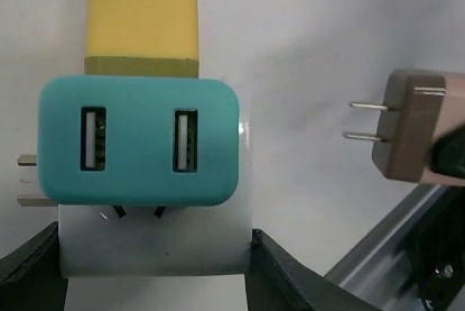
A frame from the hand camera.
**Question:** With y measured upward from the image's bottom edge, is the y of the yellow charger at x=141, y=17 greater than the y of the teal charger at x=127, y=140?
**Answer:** yes

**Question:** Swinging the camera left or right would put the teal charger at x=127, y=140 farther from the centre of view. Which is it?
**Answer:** right

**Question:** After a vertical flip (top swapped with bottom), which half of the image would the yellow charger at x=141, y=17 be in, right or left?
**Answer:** left

